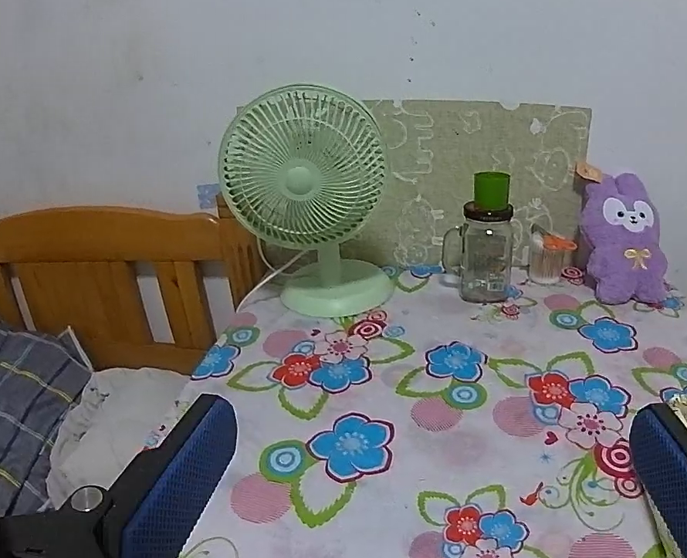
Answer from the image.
The green desk fan located at (x=309, y=203) has a depth from the camera of 22.4in.
Along the camera's viewing axis, the wooden headboard located at (x=93, y=264) is 35.6in out.
The photo places the green cap located at (x=492, y=191) at a depth of 24.5in.
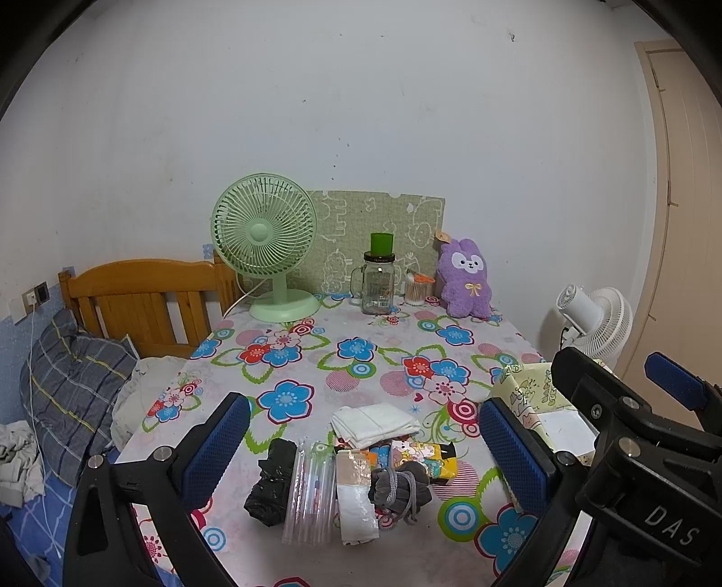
The table located at (x=361, y=356) has a depth from the camera of 19.5in.
Along the camera's viewing axis, point (x=439, y=150) is 24.5in out.
The photo places point (x=500, y=450) at a depth of 3.6in.
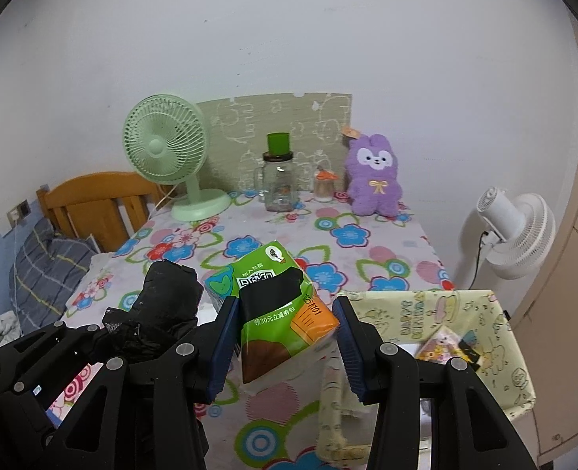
The fabric basket located at (x=486, y=314) has a depth from the camera of 7.8in.
Along the camera's viewing axis, point (x=264, y=433) is 7.4in out.
The photo places point (x=414, y=241) at a depth of 18.2in.
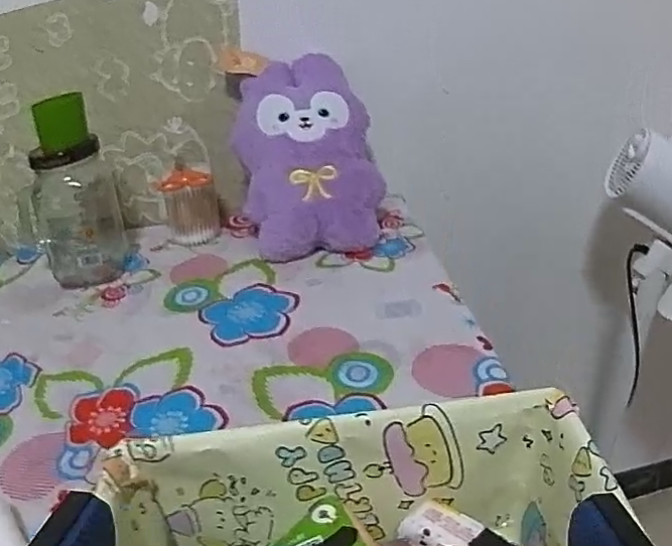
Point (x=646, y=390) has a depth from the camera of 38.3in.
Along the camera's viewing axis, the full basket located at (x=426, y=447) is 9.8in out.
The photo places point (x=434, y=360) at a depth of 17.3in.
